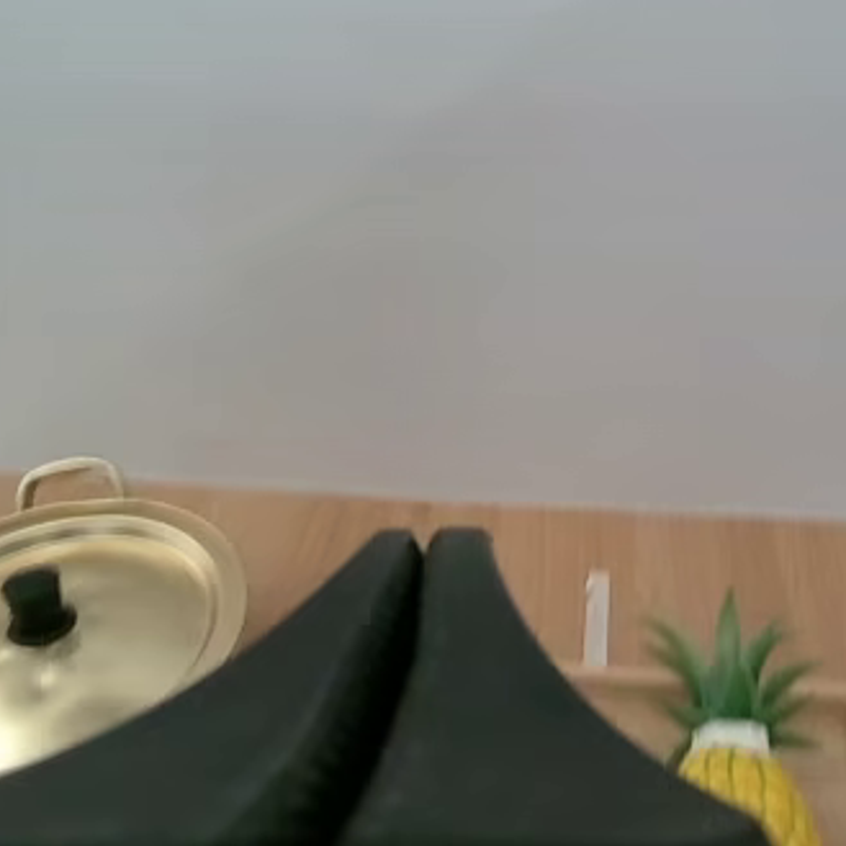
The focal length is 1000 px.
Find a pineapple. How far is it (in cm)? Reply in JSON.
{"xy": [731, 708], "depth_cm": 40.0}
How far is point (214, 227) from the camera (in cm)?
56.4
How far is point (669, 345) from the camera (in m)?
0.579
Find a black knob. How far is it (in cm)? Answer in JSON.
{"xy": [39, 615], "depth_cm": 41.0}
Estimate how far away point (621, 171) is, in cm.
52.8
